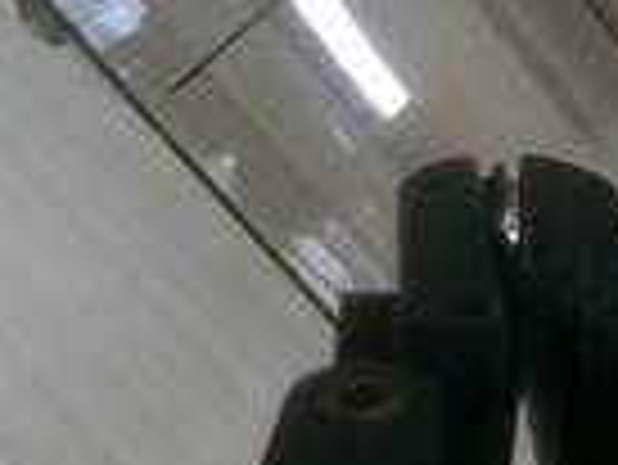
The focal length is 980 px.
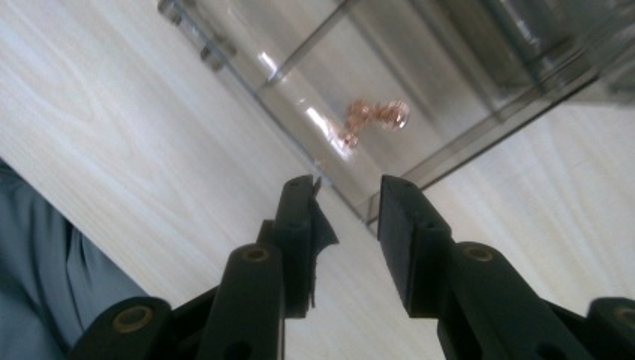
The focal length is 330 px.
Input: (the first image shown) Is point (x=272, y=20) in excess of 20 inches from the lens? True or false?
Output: false
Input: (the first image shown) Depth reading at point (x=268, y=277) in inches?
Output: 8.7
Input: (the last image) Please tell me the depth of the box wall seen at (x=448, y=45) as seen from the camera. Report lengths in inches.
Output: 6.4
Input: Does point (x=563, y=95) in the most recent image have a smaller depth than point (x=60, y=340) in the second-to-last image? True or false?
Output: true
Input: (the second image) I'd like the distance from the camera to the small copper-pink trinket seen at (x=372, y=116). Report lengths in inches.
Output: 6.9
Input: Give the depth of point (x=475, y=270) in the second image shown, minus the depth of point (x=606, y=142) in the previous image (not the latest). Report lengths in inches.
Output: -5.5
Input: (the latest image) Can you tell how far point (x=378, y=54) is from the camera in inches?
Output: 6.5
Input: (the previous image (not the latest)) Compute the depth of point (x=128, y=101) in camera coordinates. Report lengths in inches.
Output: 8.3
